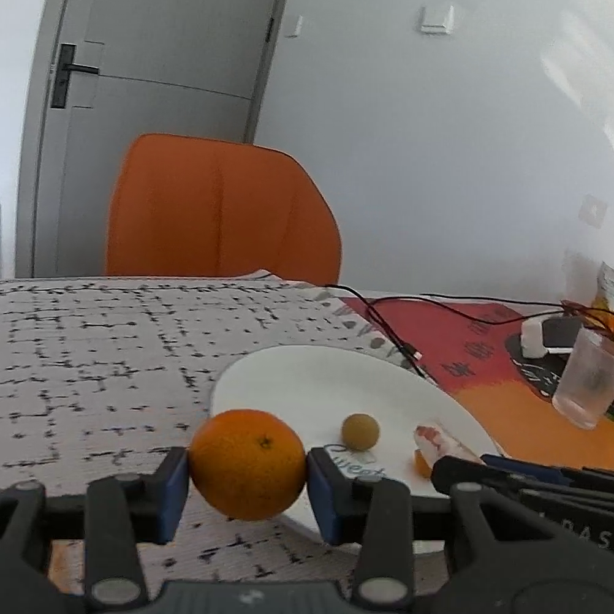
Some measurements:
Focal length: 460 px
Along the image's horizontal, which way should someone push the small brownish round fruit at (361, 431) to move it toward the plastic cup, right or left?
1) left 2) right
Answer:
2) right
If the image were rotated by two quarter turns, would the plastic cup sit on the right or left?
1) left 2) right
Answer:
1) left
